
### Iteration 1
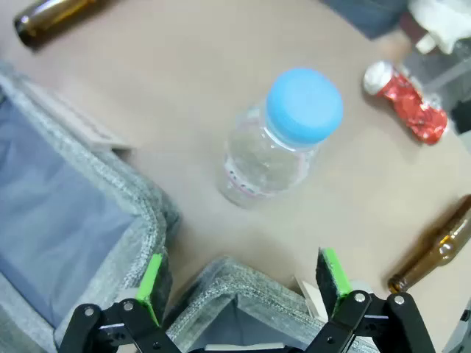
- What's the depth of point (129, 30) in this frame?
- Roughly 10.5 inches.
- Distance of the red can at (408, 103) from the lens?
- Estimated at 10.1 inches.

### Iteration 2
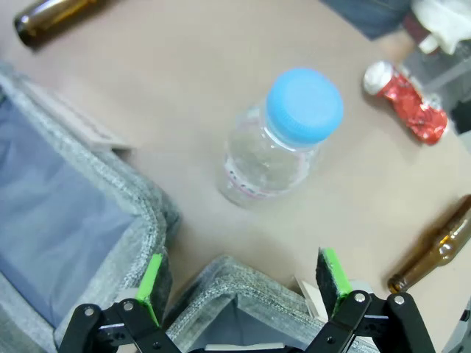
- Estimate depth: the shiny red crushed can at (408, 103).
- 10.1 inches from the camera.
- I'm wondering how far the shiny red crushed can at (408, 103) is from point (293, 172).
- About 8.6 inches, straight-line.

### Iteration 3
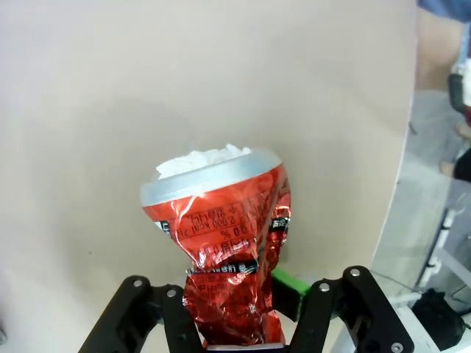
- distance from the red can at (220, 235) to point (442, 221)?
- Close to 64.0 inches.
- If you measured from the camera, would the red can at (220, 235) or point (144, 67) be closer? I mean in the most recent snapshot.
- The red can at (220, 235) is closer to the camera.
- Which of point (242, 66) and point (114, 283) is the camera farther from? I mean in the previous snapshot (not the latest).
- Point (242, 66) is more distant.
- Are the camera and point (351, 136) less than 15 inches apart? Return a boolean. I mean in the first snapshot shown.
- True
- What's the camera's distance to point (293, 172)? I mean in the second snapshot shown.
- Somewhere near 5.8 inches.
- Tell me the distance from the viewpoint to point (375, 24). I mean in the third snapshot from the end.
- About 12.8 inches from the camera.
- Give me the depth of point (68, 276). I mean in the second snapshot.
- 8.5 inches.
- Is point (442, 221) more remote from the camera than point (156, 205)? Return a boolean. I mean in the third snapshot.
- True
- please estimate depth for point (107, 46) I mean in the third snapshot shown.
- That's 4.5 inches.
